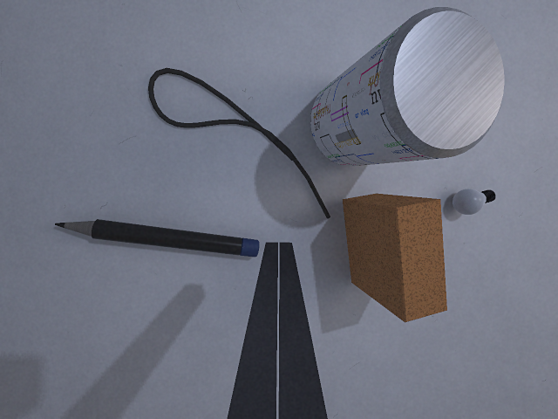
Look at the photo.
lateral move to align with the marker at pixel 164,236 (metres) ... left by 0.085
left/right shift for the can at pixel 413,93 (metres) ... right by 0.065
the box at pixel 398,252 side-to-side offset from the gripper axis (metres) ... right by 0.078
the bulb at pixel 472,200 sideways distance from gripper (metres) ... right by 0.177
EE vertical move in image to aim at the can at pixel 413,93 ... up
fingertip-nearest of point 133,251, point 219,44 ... point 133,251
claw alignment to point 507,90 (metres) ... right by 0.229, up by 0.076
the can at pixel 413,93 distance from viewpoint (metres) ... 0.136
